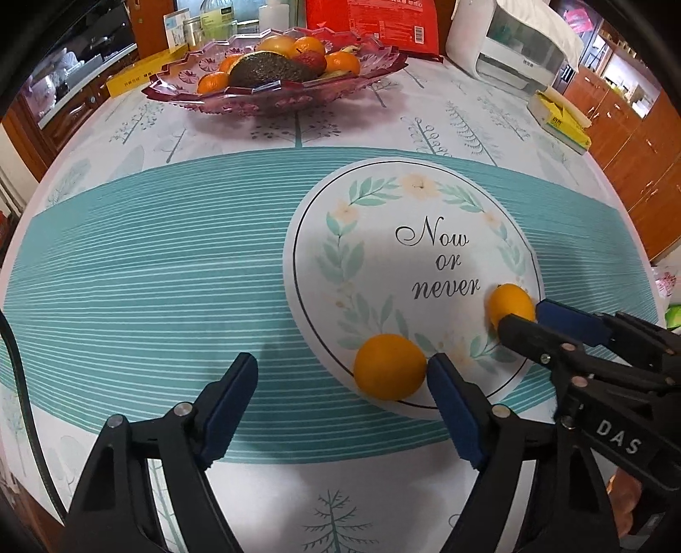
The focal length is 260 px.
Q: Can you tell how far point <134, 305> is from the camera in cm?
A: ~13.6 centimeters.
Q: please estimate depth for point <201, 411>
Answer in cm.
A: ~6.8 centimeters.
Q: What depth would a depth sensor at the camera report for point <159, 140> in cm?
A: ~20.4 centimeters.
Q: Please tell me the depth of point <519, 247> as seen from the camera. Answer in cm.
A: ~18.2 centimeters.
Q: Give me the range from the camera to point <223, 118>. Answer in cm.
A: ~21.9 centimeters.
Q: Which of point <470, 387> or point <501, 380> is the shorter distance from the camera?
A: Point <470, 387>.
